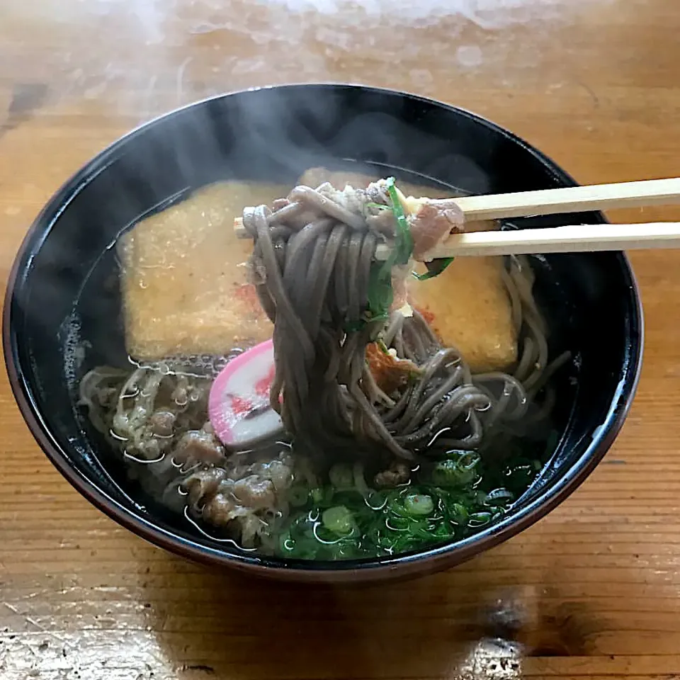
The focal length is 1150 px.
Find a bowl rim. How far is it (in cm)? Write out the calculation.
Pixel: (280, 563)
Opposite edges: (2, 330), (602, 454)
Size in pixels = sqrt((602 - 2)^2 + (454 - 330)^2) = 613 px
True size ≈ 15.3 cm
Distance = focal length * true size / size in pixels = 1150 * 15.3 / 613 = 28.7 cm
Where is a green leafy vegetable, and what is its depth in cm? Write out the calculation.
Pixel: (385, 268)
Opposite edges: (360, 329), (394, 178)
Size in pixels = sqrt((394 - 360)^2 + (329 - 178)^2) = 155 px
True size ≈ 3.9 cm
Distance = focal length * true size / size in pixels = 1150 * 3.9 / 155 = 28.9 cm
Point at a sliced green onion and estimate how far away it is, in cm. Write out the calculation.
Pixel: (454, 472)
Opposite edges: (432, 475), (476, 470)
Size in pixels = sqrt((476 - 432)^2 + (475 - 470)^2) = 44 px
True size ≈ 1.3 cm
Distance = focal length * true size / size in pixels = 1150 * 1.3 / 44 = 34.0 cm
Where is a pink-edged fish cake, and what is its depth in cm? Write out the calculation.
Pixel: (244, 399)
Opposite edges: (236, 448), (256, 346)
Size in pixels = sqrt((256 - 236)^2 + (448 - 346)^2) = 104 px
True size ≈ 3.2 cm
Distance = focal length * true size / size in pixels = 1150 * 3.2 / 104 = 35.4 cm
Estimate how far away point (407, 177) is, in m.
0.398
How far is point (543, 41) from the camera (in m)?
0.462
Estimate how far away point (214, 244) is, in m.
0.384
